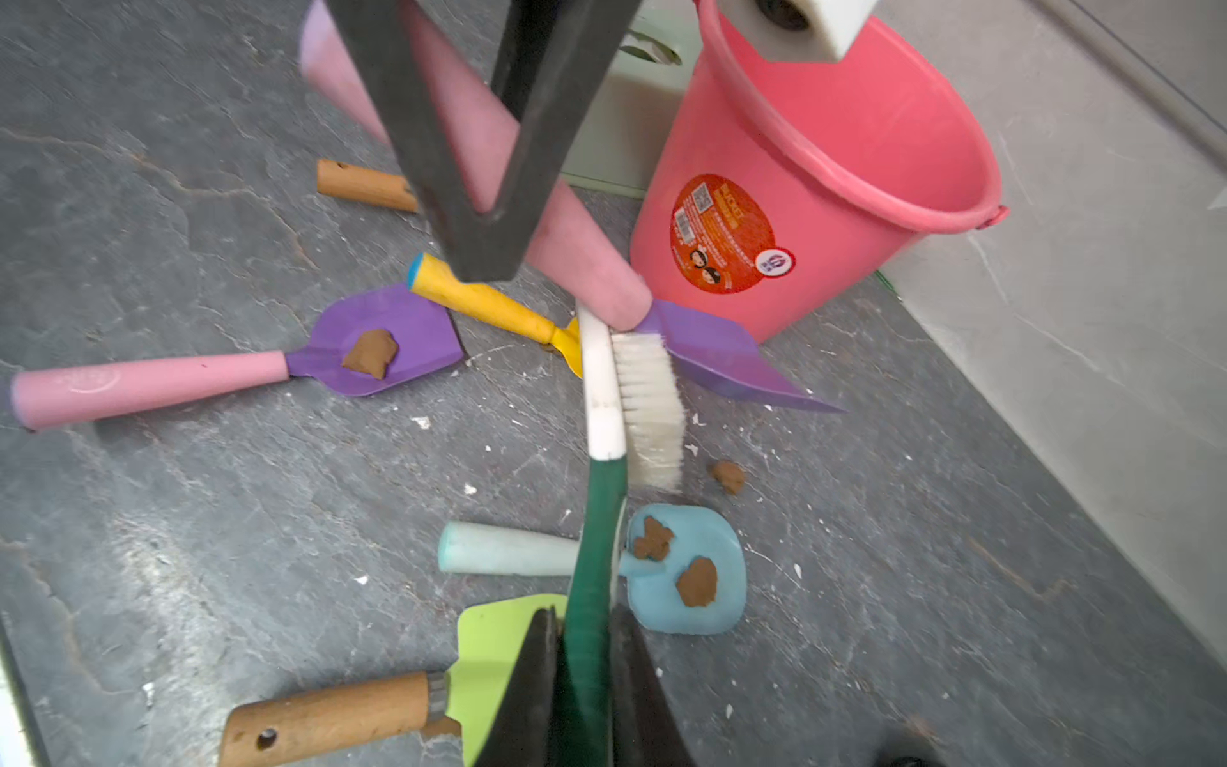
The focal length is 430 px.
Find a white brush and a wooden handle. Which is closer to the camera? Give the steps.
White brush: pixel (637, 399), depth: about 11.9 cm
Wooden handle: pixel (331, 718), depth: about 18.7 cm
Depths: 11.9 < 18.7
Answer: white brush
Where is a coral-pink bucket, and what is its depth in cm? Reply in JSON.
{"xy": [830, 166], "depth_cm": 20.2}
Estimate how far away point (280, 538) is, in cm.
23.0
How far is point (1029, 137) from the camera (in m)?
0.395
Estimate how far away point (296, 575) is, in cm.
22.6
